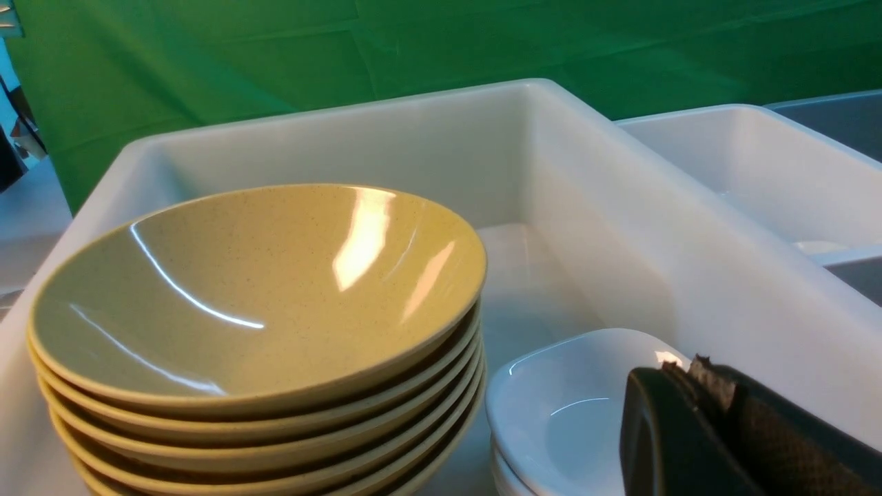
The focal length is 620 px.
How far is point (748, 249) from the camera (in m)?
0.326
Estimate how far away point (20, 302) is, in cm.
33.8
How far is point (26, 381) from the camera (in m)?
0.296
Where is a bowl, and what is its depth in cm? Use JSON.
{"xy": [249, 305], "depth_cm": 40.3}
